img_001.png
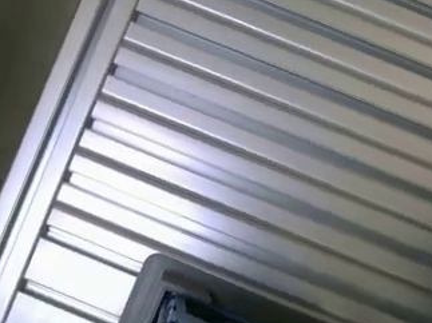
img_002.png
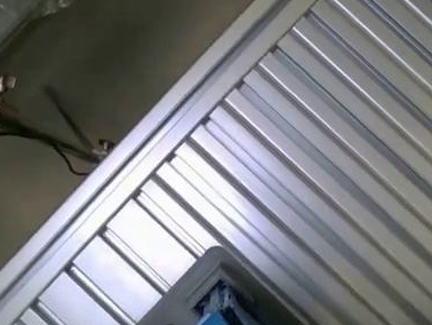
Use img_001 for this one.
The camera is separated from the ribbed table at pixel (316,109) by 36.5 cm.
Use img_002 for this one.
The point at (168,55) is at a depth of 124.3 cm.
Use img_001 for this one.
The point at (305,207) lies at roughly 35.7 cm from the camera.
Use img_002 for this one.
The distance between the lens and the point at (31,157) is 123.0 cm.
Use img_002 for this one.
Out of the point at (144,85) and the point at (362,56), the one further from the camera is the point at (144,85).
